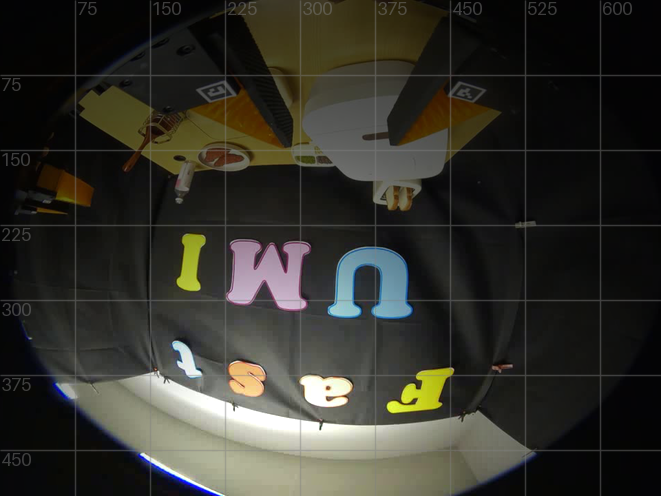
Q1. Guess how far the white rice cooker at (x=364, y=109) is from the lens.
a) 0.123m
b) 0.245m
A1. b

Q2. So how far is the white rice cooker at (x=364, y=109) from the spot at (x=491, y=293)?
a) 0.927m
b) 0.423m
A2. a

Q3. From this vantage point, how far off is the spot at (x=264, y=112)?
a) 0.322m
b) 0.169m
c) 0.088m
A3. c

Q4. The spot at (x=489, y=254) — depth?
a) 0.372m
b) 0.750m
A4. b

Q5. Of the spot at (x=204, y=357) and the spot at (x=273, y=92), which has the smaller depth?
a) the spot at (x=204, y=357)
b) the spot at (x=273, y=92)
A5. b

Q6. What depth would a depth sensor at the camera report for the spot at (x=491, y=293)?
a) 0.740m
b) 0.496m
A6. a

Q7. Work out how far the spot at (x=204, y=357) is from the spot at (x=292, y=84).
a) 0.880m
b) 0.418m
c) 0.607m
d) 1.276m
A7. d

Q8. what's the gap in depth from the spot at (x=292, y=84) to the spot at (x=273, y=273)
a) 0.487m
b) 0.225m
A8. a

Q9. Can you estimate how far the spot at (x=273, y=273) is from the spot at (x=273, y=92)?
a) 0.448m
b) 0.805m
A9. b

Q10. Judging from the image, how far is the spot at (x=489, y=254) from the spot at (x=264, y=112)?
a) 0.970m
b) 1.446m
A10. a

